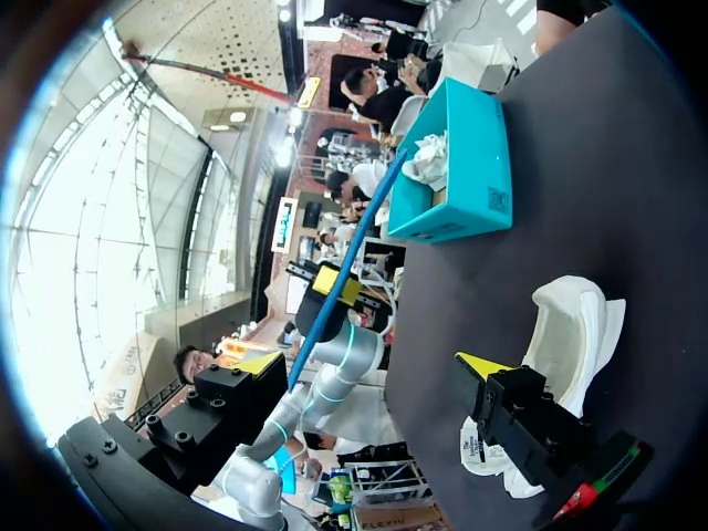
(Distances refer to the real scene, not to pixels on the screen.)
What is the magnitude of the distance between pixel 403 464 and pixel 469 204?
2401 millimetres

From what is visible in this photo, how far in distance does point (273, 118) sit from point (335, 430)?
7239 mm

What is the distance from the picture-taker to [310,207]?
21.849 feet

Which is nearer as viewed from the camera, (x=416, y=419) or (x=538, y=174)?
(x=538, y=174)

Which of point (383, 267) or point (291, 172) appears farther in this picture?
point (291, 172)

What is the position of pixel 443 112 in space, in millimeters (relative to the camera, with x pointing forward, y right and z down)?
(442, 174, -382)

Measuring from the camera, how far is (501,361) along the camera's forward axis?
0.331 metres

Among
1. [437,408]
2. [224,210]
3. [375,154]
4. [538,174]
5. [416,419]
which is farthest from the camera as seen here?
[224,210]

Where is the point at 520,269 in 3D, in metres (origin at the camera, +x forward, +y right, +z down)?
(0.325, 0.246, -0.005)

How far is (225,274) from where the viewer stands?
6.175m

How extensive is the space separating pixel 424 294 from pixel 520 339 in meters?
0.412

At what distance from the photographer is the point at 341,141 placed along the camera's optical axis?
14.119 ft

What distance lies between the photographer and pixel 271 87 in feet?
14.814

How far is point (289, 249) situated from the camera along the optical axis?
22.873 feet

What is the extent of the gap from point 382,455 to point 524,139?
2.557 meters

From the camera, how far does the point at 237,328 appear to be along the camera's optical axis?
250.25 inches

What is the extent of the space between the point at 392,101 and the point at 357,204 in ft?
4.362

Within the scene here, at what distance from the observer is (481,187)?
1.094 ft

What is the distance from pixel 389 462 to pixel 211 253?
6.589m

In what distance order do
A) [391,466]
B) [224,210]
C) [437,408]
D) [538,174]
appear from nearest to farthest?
[538,174]
[437,408]
[391,466]
[224,210]

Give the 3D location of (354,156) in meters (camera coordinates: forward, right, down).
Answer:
(4.312, -0.317, -2.345)

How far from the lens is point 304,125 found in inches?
217.15

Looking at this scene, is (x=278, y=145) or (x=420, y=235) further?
(x=278, y=145)
